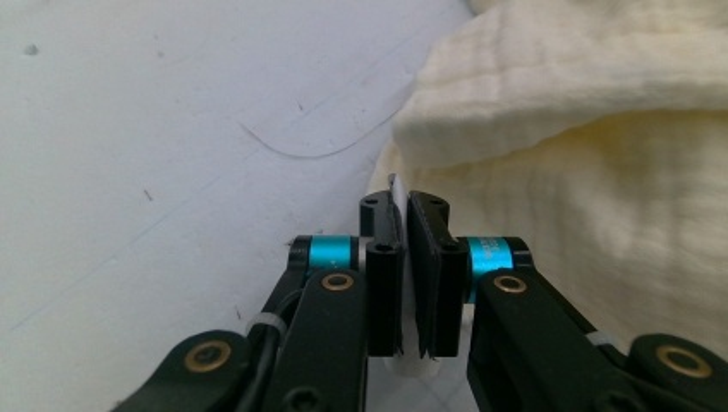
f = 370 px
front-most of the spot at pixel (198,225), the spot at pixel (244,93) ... the spot at pixel (198,225)
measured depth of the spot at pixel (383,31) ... 7 inches
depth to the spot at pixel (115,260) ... 5 inches
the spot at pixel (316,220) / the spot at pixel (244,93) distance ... 3 inches
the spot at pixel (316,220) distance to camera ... 5 inches
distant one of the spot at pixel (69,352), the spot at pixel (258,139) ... the spot at pixel (258,139)
